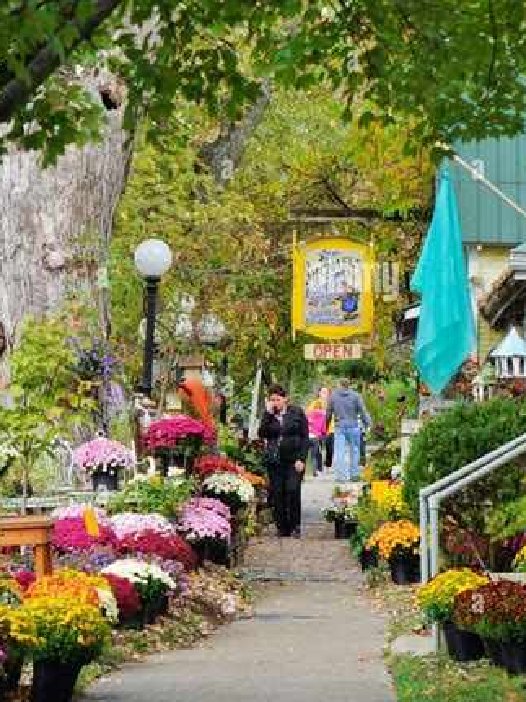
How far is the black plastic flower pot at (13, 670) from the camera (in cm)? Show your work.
Edge pixels: (18, 652), (8, 692)
Physical span ≈ 22.9 cm
Span in the image = sqrt((18 - 8)^2 + (692 - 652)^2) = 41 px
Focal length ≈ 1590 px
Distance from the camera = focal length * physical span / span in the image = 1590 * 22.9 / 41 = 888.1 cm
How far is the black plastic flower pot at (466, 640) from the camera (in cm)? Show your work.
Edge pixels: (445, 643), (483, 643)
Physical span ≈ 25.6 cm
Span in the image = 483 - 445 = 38 px
Distance from the camera = focal length * physical span / span in the image = 1590 * 25.6 / 38 = 1071.2 cm
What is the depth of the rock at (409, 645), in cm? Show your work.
Edge pixels: (390, 645), (434, 646)
Physical span ≈ 32.2 cm
Span in the image = sqrt((434 - 390)^2 + (646 - 645)^2) = 44 px
Distance from the camera = focal length * physical span / span in the image = 1590 * 32.2 / 44 = 1163.6 cm
